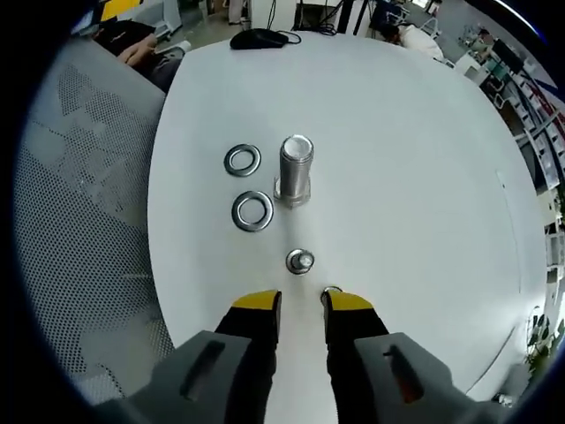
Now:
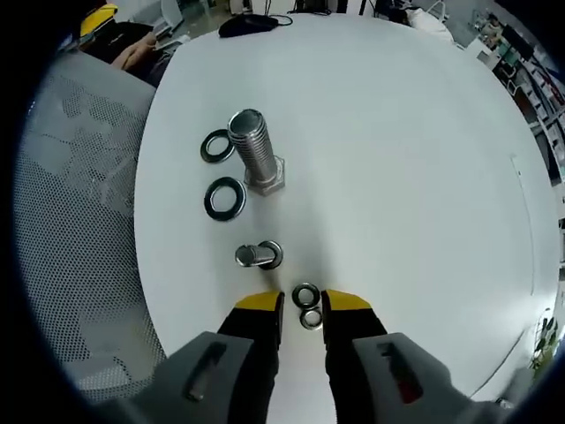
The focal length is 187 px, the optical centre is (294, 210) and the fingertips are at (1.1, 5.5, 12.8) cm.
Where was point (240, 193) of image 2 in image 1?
[267, 207]
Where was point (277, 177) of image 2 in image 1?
[305, 193]
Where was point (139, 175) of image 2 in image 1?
[151, 182]
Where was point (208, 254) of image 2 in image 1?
[236, 264]
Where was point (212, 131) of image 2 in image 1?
[234, 145]
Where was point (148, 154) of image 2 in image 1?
[162, 161]
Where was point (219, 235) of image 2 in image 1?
[247, 245]
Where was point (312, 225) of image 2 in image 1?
[328, 235]
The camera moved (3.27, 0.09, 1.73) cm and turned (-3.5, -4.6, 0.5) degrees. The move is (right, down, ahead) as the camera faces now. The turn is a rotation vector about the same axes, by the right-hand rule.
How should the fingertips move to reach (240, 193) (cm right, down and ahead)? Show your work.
Match in image 1: (267, 207)
Lens distortion: small
Without the rotation = (267, 207) rotated by (3.5, 4.6, -0.5) degrees = (282, 196)
Shift in x = 282 − 240 = 42 px
Pixels from centre = 282 − 294 = -12 px
Depth = (focal length × move right − pixels from centre × move ahead) / shift = (187 × 3.27 − (-12) × 1.73) / 42 = (611.49 − (-20.76)) / 42 = 632.25 / 42 = 15.1 cm
Right of the camera ≈ -4.5 cm
Down from the camera ≈ -1.4 cm
Offset = (right, down, depth) − fingertips = (-4.5, -1.4, 15.1) − (1.1, 5.5, 12.8) = (-5.6, -6.9, 2.3) cm
Between the fingers? no
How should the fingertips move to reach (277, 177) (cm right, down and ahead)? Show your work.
Match in image 1: (305, 193)
Lens distortion: small
Without the rotation = (305, 193) rotated by (3.5, 4.6, -0.5) degrees = (320, 181)
Shift in x = 320 − 277 = 43 px
Pixels from centre = 320 − 294 = 26 px
Depth = (focal length × move right − pixels from centre × move ahead) / shift = (187 × 3.27 − 26 × 1.73) / 43 = (611.49 − 44.98) / 43 = 566.51 / 43 = 13.2 cm
Right of the camera = (x − centre x) × depth / focal length = (277 − 294) × 13.2 / 187 = -1.2 cm
Down from the camera = (y − centre y) × depth / focal length = (177 − 210) × 13.2 / 187 = -2.3 cm
Offset = (right, down, depth) − fingertips = (-1.2, -2.3, 13.2) − (1.1, 5.5, 12.8) = (-2.3, -7.8, 0.4) cm
Between the fingers? no
